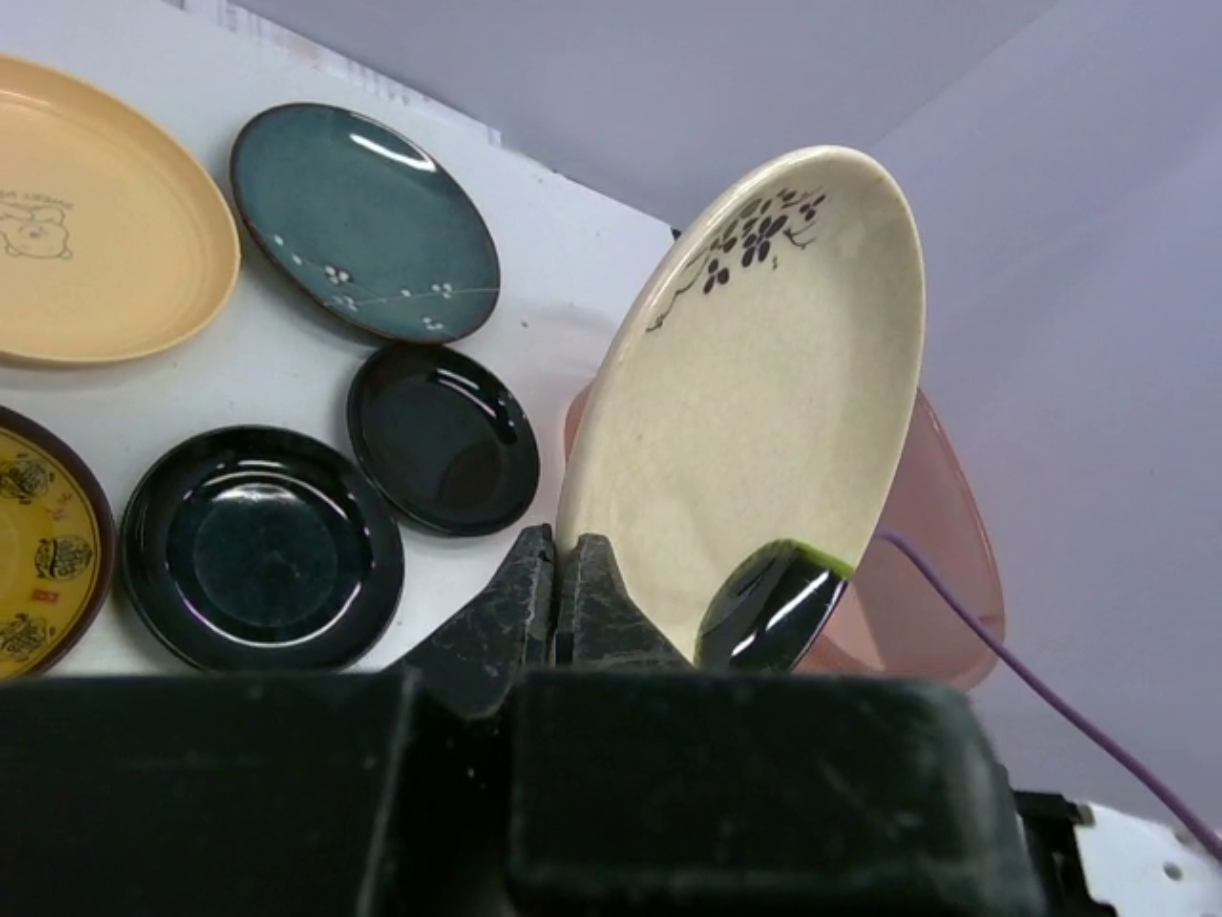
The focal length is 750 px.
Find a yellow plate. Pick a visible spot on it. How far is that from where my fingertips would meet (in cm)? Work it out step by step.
Where the fingertips would meet: pixel (569, 550), depth ≈ 14.9 cm
Yellow plate: pixel (58, 526), depth ≈ 35.3 cm
Forward = object depth - fingertip depth = 35.3 - 14.9 = 20.4 cm
Right of the fingertips ≈ -25.1 cm
Down from the fingertips ≈ 1.2 cm
Straight-line distance = √(forward² + right² + down²) = √(20.4² + (-25.1)² + 1.2²) = 32.4 cm
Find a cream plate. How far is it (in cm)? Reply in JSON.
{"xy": [745, 425], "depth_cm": 20.2}
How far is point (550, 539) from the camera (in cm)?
13.7
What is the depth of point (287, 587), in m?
0.41
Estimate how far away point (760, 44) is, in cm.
75.4
